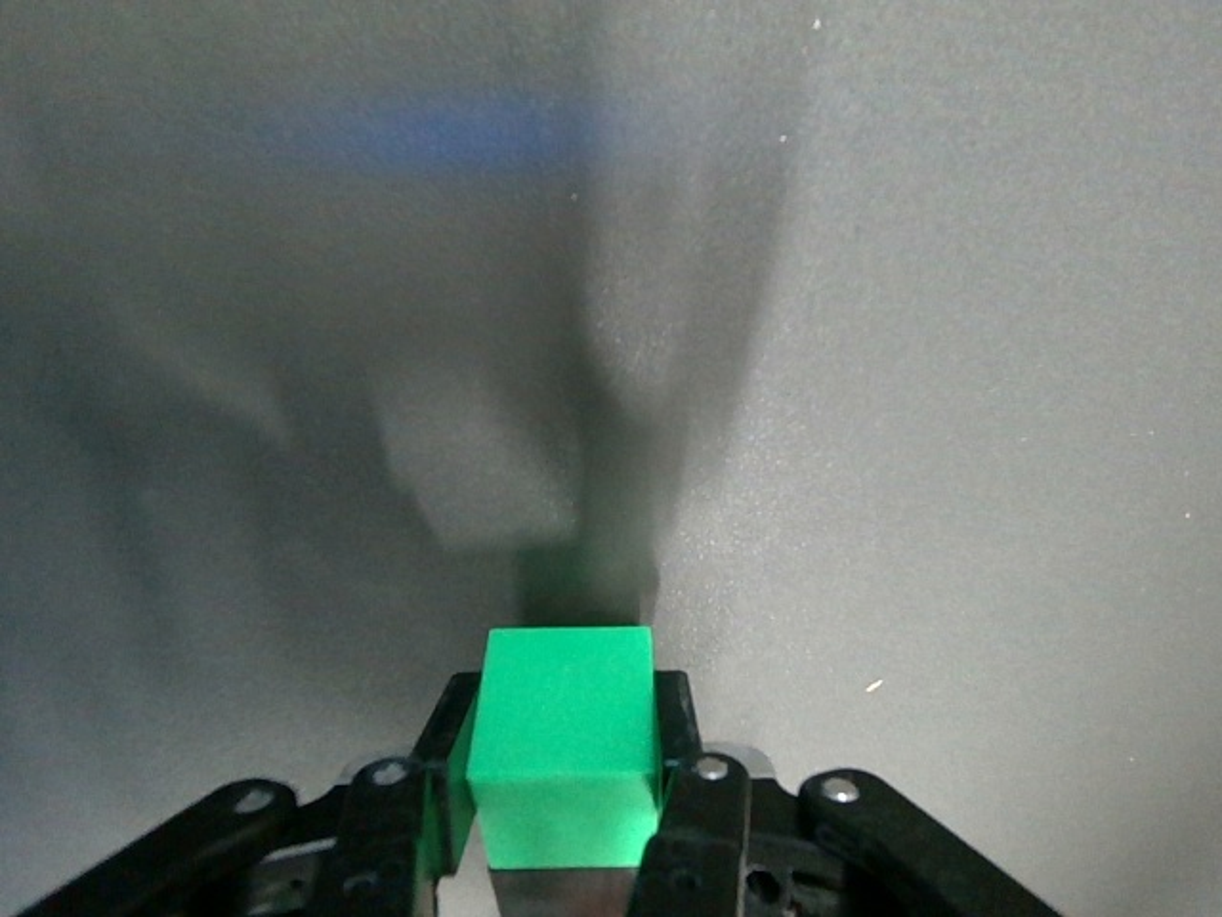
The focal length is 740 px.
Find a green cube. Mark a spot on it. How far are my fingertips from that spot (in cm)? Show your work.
Where the fingertips would meet: pixel (570, 746), depth ≈ 16.4 cm
Green cube: pixel (562, 772), depth ≈ 12.2 cm
Ahead = object depth − fingertip depth = 12.2 − 16.4 = -4.2 cm
Right of the fingertips ≈ 0.1 cm
Down from the fingertips ≈ -1.2 cm
Straight-line distance = √(ahead² + right² + down²) = √((-4.2)² + 0.1² + (-1.2)²) = 4.4 cm
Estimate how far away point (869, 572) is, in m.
0.16
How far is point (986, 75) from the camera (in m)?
0.11
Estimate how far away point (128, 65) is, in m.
0.10
